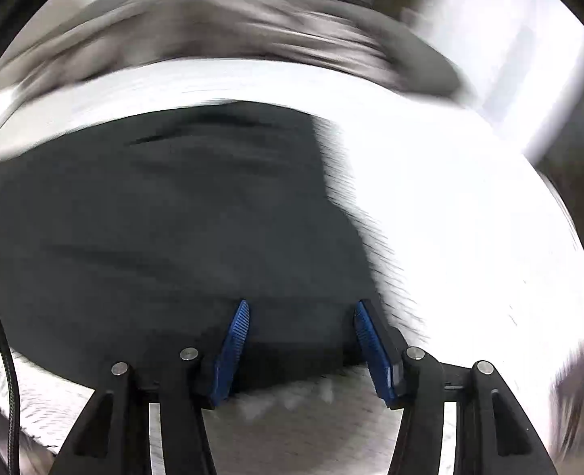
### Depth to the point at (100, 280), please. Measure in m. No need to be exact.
~0.12 m

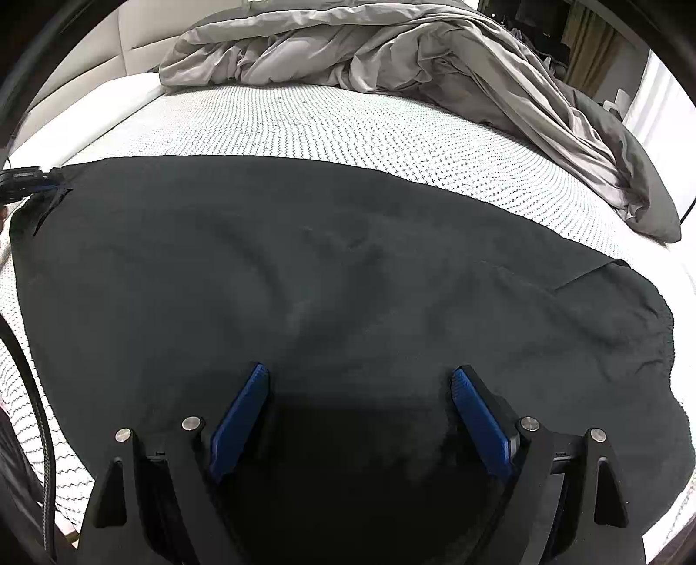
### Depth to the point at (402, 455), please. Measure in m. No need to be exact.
~0.10 m

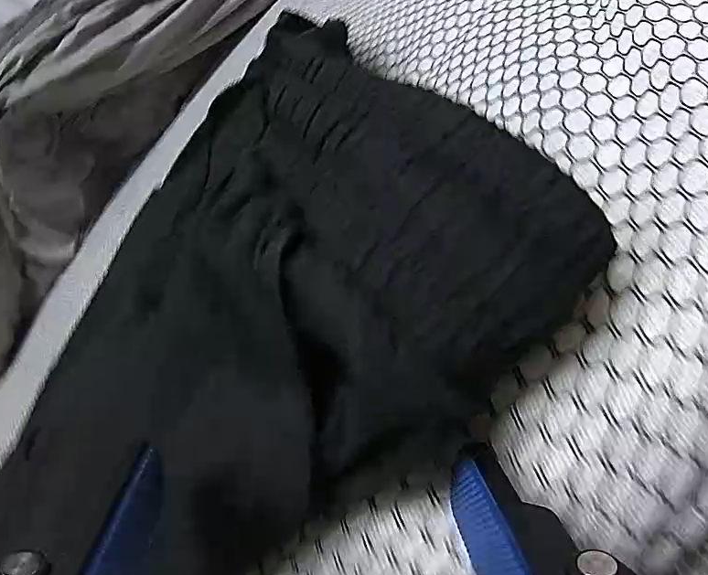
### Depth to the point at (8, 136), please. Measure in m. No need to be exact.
~0.63 m

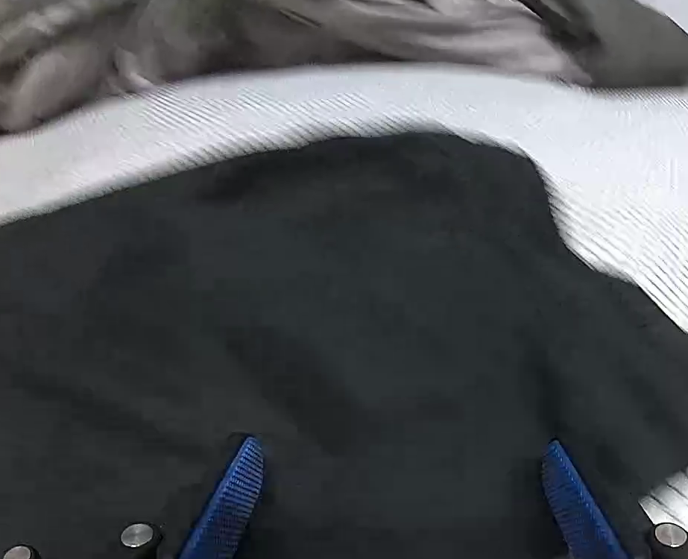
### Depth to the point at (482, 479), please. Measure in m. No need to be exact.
~0.12 m

